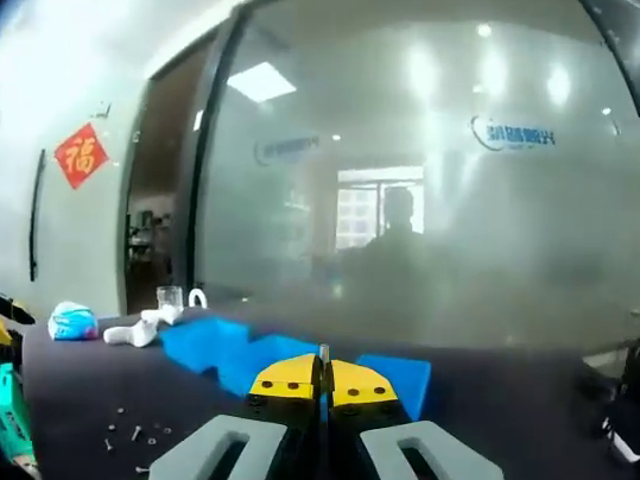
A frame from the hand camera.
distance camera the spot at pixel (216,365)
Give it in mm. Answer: 407 mm
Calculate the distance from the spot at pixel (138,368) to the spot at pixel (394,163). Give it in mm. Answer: 708 mm
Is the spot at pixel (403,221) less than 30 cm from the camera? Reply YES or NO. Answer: NO
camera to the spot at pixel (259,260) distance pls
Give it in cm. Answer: 75.7 cm
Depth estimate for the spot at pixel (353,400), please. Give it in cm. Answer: 6.8 cm
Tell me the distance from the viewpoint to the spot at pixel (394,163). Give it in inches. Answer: 22.5 in
